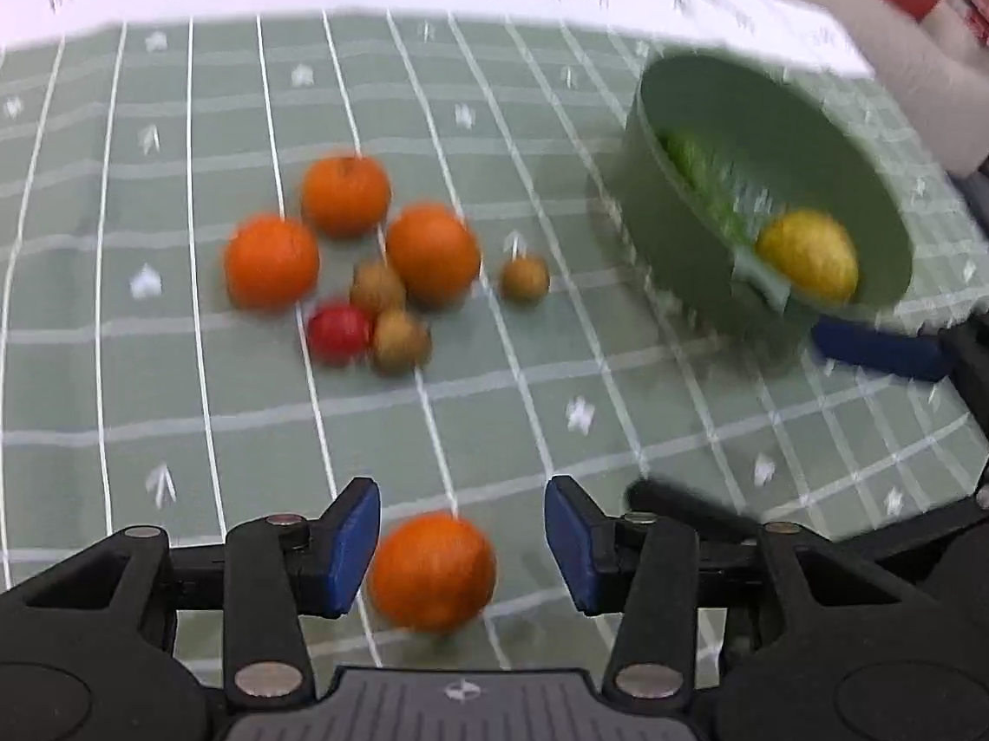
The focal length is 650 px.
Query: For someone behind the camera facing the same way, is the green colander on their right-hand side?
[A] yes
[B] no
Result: [A]
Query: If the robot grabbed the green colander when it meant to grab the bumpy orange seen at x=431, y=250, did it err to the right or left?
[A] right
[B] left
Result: [A]
